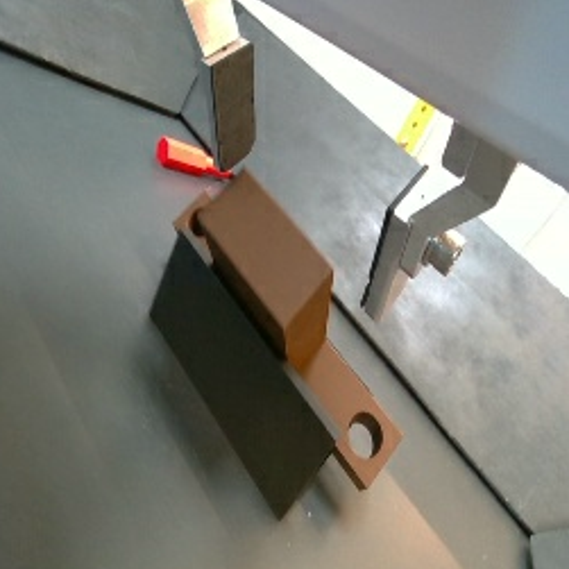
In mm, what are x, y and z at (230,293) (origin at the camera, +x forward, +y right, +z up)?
(185, -28, -4)

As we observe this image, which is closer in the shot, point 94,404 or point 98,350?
point 94,404

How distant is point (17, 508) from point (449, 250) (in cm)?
16.9

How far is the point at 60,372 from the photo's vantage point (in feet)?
0.516

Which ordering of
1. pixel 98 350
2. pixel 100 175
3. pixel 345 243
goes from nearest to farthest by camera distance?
pixel 98 350 < pixel 100 175 < pixel 345 243

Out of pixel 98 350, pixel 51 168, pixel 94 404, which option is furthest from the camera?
pixel 51 168

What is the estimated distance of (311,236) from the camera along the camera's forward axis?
1.424 feet

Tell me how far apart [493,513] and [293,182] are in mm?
339

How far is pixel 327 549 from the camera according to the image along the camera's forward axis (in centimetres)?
18.3

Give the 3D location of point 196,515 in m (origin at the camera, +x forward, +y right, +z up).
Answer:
(0.153, -0.039, -0.076)

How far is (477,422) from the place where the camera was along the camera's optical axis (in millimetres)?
353

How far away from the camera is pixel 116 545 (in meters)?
0.128

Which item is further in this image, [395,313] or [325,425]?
[395,313]

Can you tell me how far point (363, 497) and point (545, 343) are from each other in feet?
0.915

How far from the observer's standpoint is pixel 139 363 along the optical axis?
0.188 meters

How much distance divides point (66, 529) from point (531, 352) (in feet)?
1.388

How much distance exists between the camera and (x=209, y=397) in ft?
0.641

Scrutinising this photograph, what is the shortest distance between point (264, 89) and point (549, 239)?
452 mm

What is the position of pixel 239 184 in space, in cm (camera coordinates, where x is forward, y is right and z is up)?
(16.8, -2.1, 3.5)

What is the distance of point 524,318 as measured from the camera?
389 mm

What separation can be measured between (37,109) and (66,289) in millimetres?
179

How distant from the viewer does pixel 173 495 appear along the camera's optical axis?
0.153 m

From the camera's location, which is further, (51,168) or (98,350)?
(51,168)
